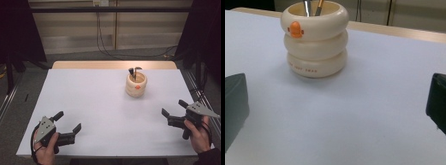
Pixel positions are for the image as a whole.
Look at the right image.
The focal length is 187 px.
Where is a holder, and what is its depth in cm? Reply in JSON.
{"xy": [314, 44], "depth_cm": 25.9}
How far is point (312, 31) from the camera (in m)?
0.244
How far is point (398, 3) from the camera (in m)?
1.402
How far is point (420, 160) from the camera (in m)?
0.180
